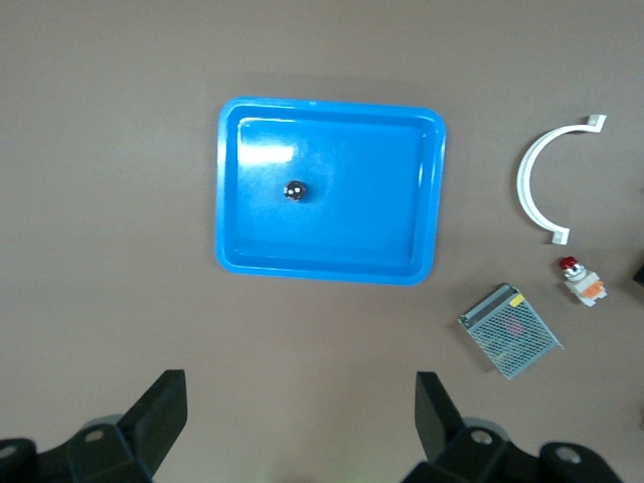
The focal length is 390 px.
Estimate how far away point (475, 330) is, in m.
0.61
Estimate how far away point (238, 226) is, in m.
0.62
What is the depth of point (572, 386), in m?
0.66
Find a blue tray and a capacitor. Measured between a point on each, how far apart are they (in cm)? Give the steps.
Blue tray: pixel (382, 222), depth ≈ 61.8 cm
Capacitor: pixel (294, 190), depth ≈ 56.4 cm
Difference across the image ≈ 14.2 cm
Depth difference = 61.8 - 56.4 = 5.4 cm
Total distance = √(difference across the image² + depth difference²) = √(14.2² + 5.4²) = 15.2 cm
